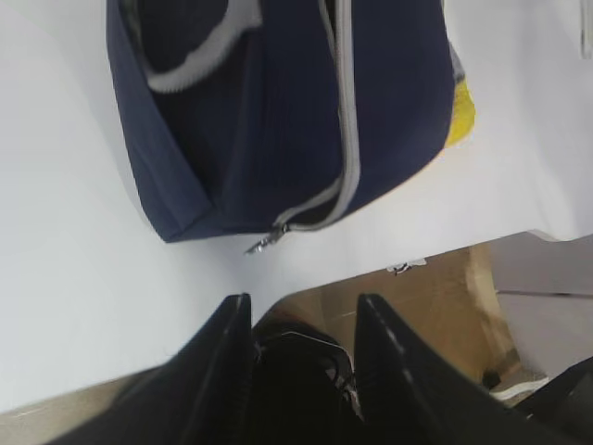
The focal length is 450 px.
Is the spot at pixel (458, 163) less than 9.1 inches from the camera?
Nope.

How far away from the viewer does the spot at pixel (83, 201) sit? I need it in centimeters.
The depth is 31.6 centimeters.

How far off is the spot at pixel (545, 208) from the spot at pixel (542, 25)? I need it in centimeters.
Best guess: 22.6 centimeters.

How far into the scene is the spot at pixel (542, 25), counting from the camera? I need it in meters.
The camera is 0.561 meters from the spot at pixel (542, 25).

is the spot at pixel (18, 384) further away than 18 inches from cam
Nope.

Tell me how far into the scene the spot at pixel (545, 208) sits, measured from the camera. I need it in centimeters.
It's about 52.4 centimeters away.

